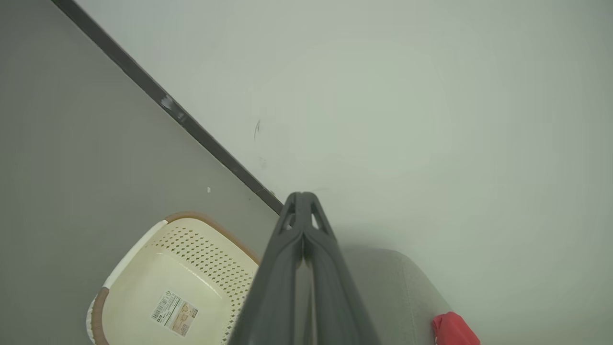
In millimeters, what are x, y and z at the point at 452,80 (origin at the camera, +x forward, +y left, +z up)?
(455, -292, 171)

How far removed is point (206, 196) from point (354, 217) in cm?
44.3

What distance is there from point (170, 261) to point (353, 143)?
1.579 feet

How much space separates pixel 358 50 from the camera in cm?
45.7

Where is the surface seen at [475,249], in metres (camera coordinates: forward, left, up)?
(0.724, -0.540, -0.267)

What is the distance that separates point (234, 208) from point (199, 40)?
43.0 centimetres

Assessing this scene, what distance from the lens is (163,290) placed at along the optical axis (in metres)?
0.433

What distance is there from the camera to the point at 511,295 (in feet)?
2.753

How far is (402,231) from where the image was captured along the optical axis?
0.740 metres

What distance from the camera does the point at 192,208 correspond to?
1.829 ft

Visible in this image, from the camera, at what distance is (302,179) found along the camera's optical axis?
69.0 centimetres

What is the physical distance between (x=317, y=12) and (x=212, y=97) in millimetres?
319

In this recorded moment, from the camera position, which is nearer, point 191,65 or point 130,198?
point 130,198

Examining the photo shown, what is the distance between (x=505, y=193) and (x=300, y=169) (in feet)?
1.782

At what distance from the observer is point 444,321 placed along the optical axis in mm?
486

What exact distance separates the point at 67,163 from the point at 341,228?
707mm

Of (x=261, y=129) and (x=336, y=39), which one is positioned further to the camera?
(x=261, y=129)

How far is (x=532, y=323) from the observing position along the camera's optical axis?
93.8 cm

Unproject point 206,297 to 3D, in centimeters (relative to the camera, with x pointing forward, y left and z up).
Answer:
(48.9, 21.4, -28.1)

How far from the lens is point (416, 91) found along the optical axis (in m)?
0.482
